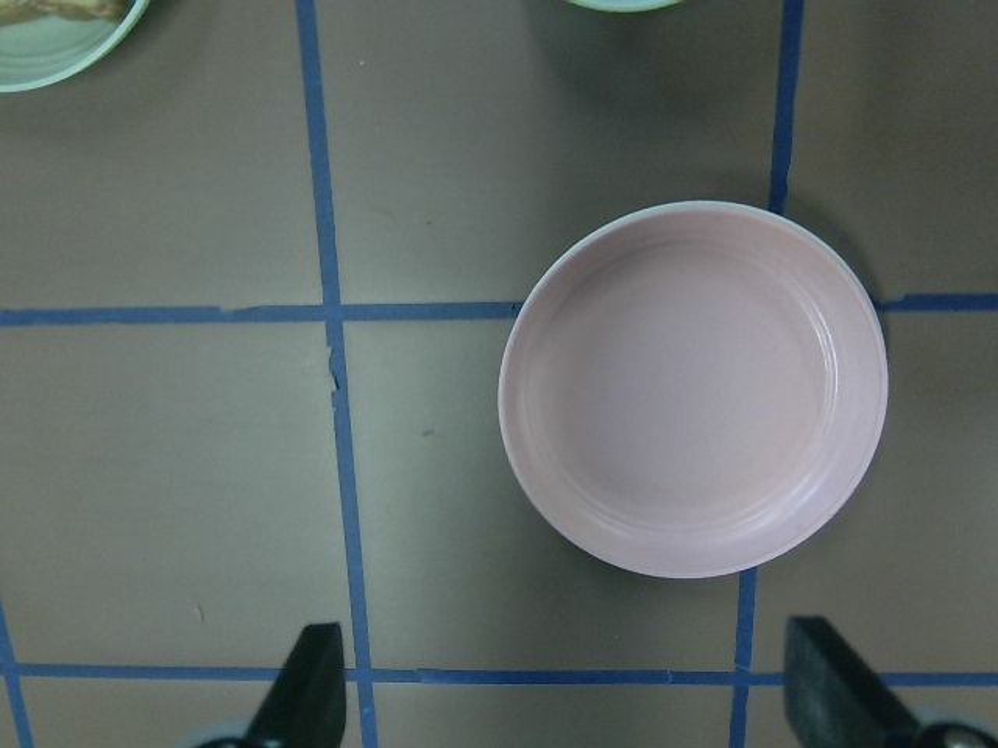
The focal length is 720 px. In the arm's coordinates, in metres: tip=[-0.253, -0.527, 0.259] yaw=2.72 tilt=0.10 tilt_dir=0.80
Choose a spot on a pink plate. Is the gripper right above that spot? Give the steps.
Pink plate: at (694, 374)
Where the gripper would land: (543, 391)
Offset right in the image: about 0.082 m
Offset up in the image: about 0.007 m
Image right, in the arm's axes = (cos(yaw), sin(yaw)) = (cos(2.72), sin(2.72)) = (-0.912, 0.409)
Image up, in the arm's axes = (-sin(yaw), cos(yaw)) = (-0.409, -0.912)
Move = offset right * image right + offset up * image up = 0.082 * (-0.912, 0.409) + 0.007 * (-0.409, -0.912) = (-0.078, 0.027) m
Goal = tip + move = (-0.253, -0.527) + (-0.078, 0.027) = (-0.331, -0.500) m
Length of the move = sqrt((-0.078)^2 + 0.027^2) = 0.083 m
Lined up (within 0.02 m)? 0.083 >= 0.02, so no
